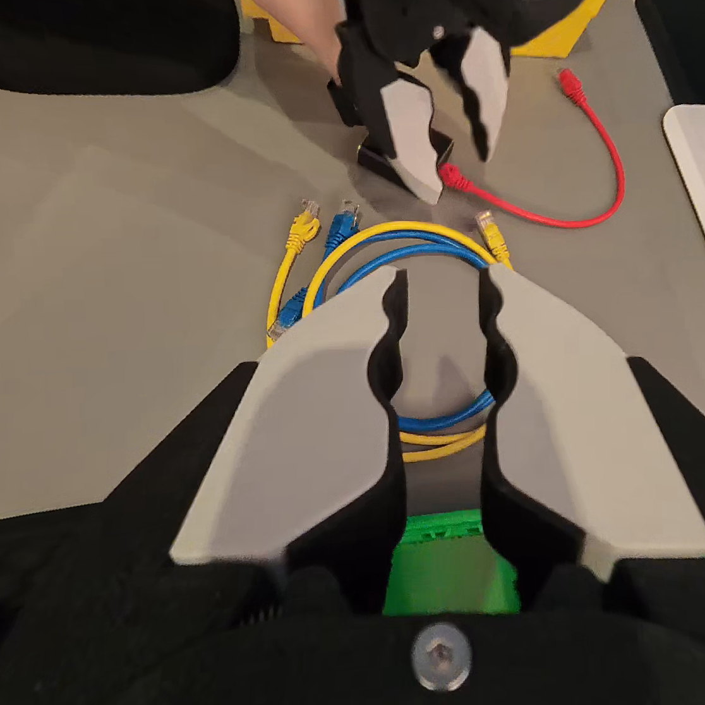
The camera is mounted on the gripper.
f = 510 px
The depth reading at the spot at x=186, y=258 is 0.361 m.
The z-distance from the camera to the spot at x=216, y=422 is 0.090 m.
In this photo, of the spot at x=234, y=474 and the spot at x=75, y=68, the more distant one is the spot at x=75, y=68.
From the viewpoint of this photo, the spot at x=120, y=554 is 0.073 m away.
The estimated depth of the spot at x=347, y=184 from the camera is 0.381 m.
